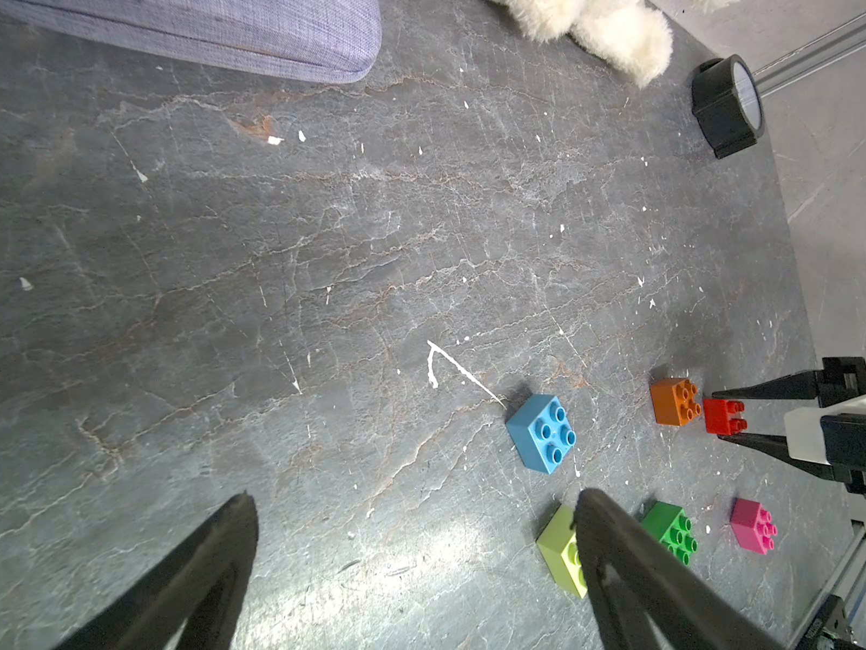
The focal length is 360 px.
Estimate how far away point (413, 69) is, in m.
0.23
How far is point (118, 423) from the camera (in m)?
0.13
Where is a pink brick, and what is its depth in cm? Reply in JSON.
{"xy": [752, 520], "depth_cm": 35.4}
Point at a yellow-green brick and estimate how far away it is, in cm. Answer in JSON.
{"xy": [557, 543], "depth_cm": 22.1}
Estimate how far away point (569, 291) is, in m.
0.28
